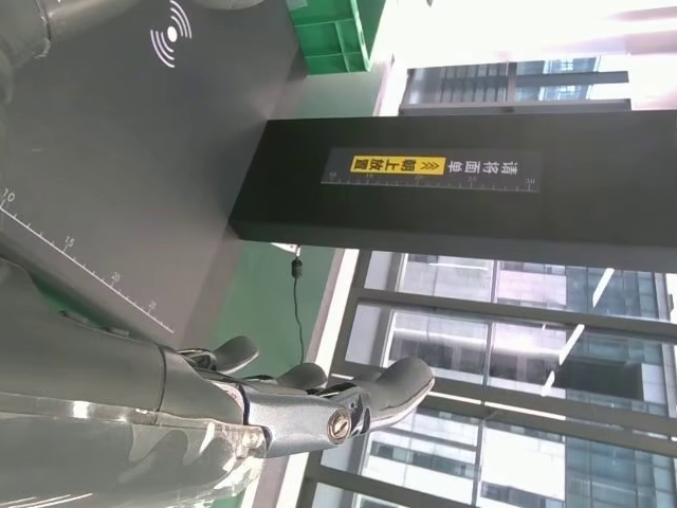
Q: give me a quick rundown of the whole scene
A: A robot hand with dark fingers reaches in from the lower left, beside a dark surface with ruler markings and a white wireless-style symbol. A black column with a yellow and white Chinese label stands next to it, and there's a green crate at the top. Large windows look out on office-style buildings, and the view is rotated sideways.
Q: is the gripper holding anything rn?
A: Nothing that I can see
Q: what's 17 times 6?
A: 17 times 6 is 102.
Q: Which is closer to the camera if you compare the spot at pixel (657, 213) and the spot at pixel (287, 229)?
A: spot at pixel (657, 213)
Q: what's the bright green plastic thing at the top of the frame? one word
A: Crate
